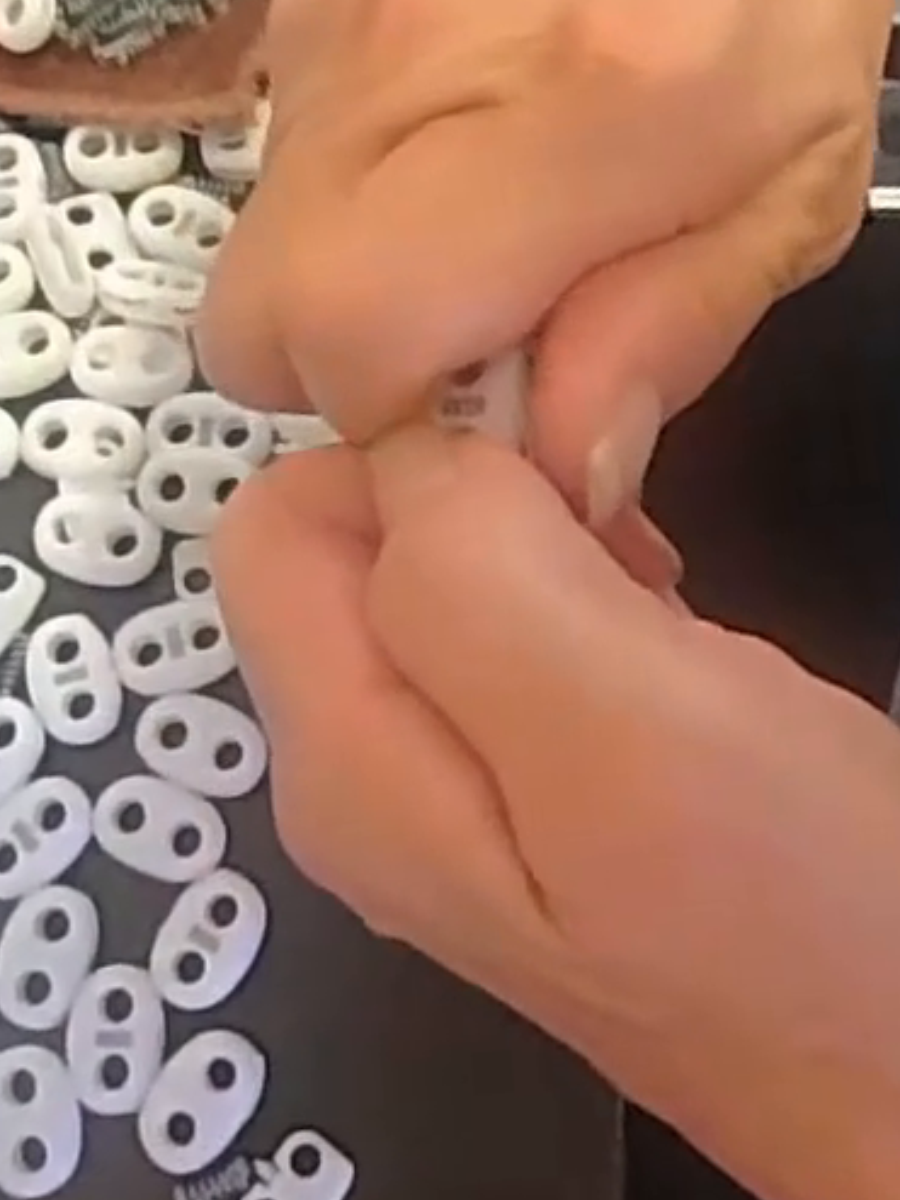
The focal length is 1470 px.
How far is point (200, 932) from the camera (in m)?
0.237
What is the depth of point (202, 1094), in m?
0.230
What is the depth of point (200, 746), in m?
0.247
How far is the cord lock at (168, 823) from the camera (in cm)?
24.4
